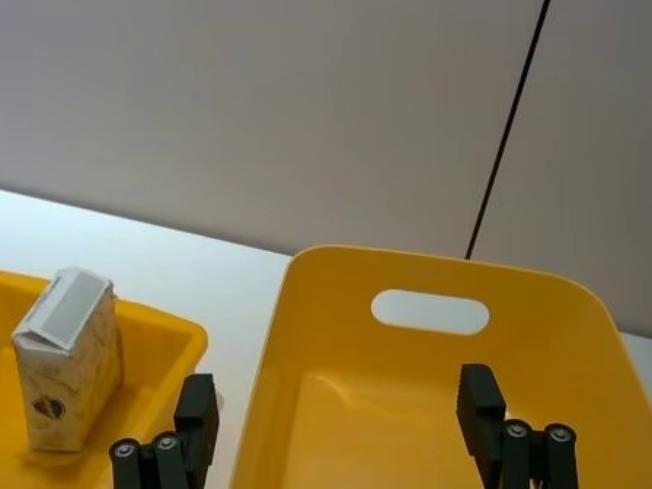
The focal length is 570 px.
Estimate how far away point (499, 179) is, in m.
0.452
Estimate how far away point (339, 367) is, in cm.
43.5
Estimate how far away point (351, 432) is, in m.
0.406
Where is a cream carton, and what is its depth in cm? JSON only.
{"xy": [69, 361], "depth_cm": 30.7}
